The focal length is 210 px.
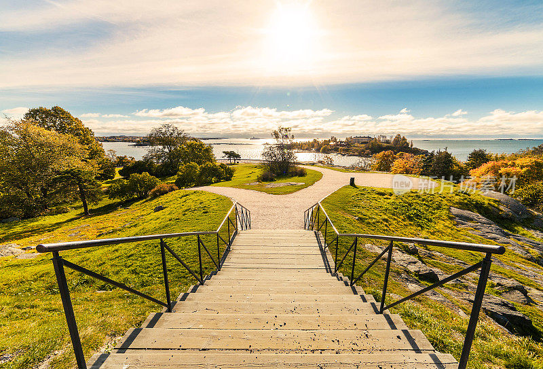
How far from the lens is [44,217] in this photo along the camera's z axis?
18469 millimetres

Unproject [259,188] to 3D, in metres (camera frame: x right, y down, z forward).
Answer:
(-1.11, 0.38, 19.73)

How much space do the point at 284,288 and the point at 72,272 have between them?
701cm

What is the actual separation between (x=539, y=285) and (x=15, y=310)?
51.4ft

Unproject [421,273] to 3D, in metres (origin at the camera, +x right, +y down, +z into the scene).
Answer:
(5.00, 2.97, 7.06)

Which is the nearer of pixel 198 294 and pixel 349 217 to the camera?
pixel 198 294

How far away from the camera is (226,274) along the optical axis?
17.5ft

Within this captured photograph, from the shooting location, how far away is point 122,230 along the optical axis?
492 inches

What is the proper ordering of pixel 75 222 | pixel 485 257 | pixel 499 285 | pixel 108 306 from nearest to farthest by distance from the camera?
pixel 485 257, pixel 108 306, pixel 499 285, pixel 75 222

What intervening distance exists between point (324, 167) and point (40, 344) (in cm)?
3501

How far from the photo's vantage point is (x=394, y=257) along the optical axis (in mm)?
7938

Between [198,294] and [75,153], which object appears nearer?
[198,294]

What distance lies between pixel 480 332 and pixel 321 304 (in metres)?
3.27

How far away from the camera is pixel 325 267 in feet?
19.3

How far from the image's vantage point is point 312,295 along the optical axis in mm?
3781

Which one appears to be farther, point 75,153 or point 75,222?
point 75,153

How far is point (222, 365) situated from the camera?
2012mm

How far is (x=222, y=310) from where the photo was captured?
318 cm

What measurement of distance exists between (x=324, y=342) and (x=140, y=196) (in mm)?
24763

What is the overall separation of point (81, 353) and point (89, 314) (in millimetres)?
2910

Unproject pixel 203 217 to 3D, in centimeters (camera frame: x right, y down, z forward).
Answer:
(-363, 177, 1124)

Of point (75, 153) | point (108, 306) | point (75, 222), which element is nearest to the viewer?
point (108, 306)

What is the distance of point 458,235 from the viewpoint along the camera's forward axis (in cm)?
1175
